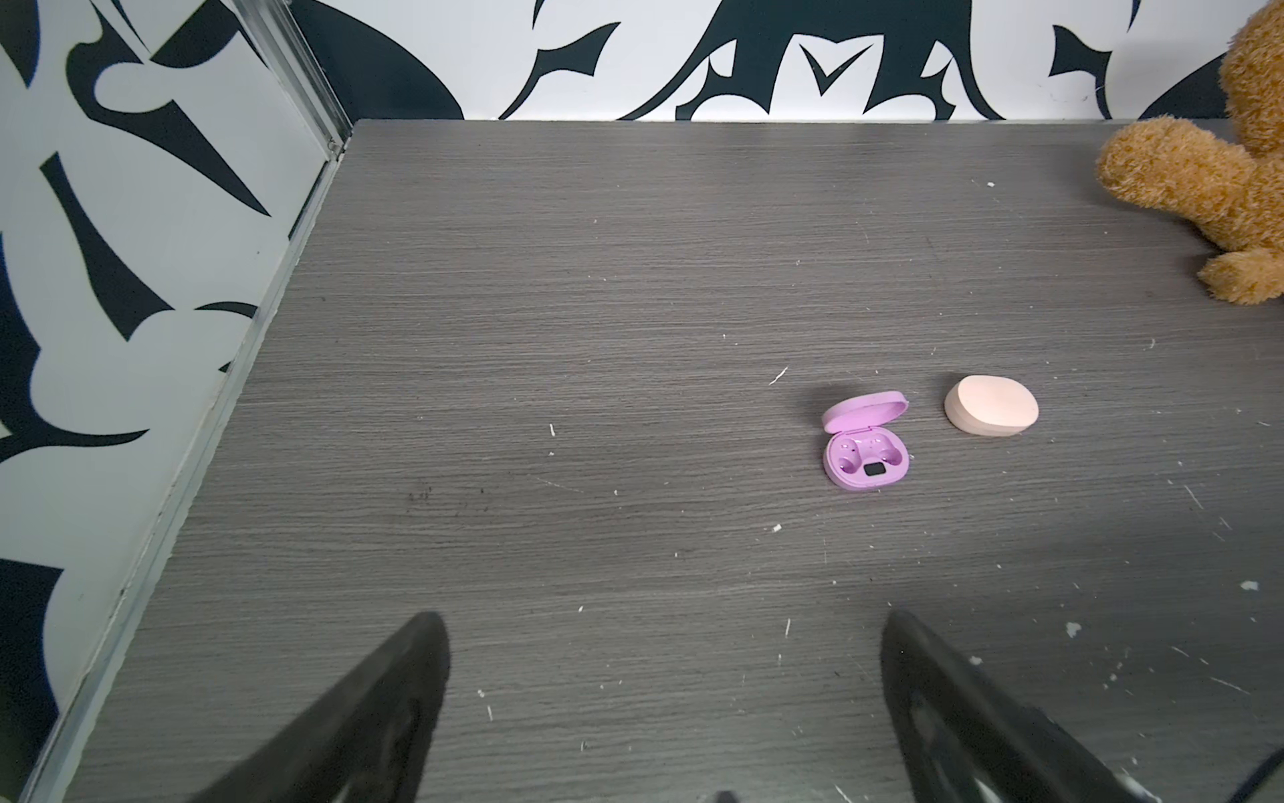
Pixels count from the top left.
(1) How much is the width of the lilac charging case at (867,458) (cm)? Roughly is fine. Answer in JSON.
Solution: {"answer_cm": 5}
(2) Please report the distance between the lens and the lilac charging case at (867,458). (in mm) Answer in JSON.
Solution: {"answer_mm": 325}
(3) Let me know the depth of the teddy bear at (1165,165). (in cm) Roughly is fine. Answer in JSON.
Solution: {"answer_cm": 42}
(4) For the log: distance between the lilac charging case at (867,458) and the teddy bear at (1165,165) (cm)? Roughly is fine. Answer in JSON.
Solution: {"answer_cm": 42}
